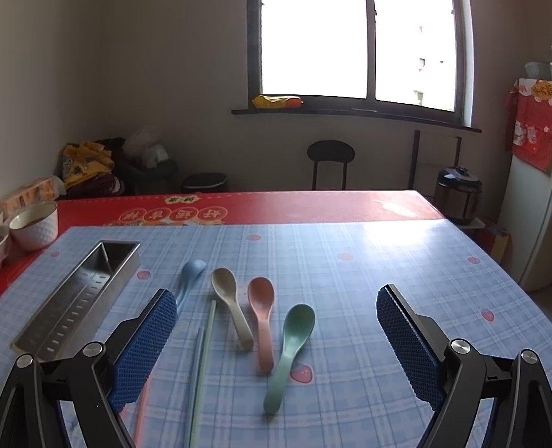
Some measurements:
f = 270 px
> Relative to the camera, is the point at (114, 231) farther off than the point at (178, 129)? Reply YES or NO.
NO
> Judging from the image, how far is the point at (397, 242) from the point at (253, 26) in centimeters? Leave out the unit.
133.6
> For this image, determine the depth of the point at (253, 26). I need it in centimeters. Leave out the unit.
118.8
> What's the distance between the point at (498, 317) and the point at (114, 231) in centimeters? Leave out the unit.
77.2
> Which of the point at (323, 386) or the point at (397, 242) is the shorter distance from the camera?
point at (323, 386)
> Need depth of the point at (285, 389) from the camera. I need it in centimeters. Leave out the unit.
24.8
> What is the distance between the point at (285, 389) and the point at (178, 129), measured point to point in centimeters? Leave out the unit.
139.2
